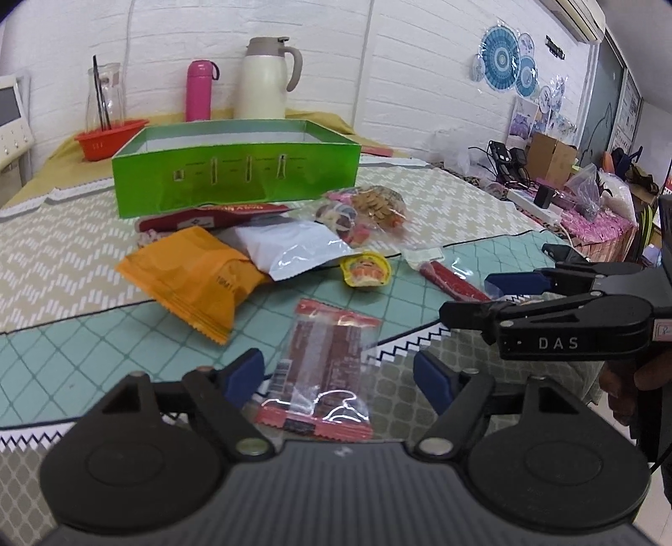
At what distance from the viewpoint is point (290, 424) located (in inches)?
5.15

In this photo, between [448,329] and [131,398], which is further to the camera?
[448,329]

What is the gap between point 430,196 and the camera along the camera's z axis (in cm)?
44.2

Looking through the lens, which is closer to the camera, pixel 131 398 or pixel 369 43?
pixel 131 398

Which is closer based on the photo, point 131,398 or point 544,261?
point 131,398

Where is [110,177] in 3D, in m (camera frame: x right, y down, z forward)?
(-0.373, -0.160, 0.370)

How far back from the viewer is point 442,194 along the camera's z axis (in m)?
0.463

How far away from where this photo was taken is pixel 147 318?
0.554 feet

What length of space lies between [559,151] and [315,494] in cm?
171.3

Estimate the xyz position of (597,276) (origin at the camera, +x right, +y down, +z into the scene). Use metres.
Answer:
(0.176, -0.002, 0.168)

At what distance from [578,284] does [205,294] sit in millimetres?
245

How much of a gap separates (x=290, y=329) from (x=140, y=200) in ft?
0.743

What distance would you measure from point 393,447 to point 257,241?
0.181m

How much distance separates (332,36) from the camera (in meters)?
0.689

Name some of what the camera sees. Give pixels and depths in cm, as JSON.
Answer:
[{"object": "pink flask", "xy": [198, 90], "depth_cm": 56.7}, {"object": "small yellow cup", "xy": [364, 273], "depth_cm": 22.0}, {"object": "silver foil bag", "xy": [290, 248], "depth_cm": 20.6}, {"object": "cream jug", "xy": [265, 80], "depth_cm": 59.8}, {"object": "orange crimped pouch", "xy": [198, 282], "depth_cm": 15.0}, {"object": "white brick wall", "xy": [403, 63], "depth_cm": 83.3}]

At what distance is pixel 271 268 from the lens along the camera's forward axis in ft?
0.624

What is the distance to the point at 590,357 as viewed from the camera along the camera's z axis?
10.9cm

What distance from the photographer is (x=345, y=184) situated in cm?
36.2
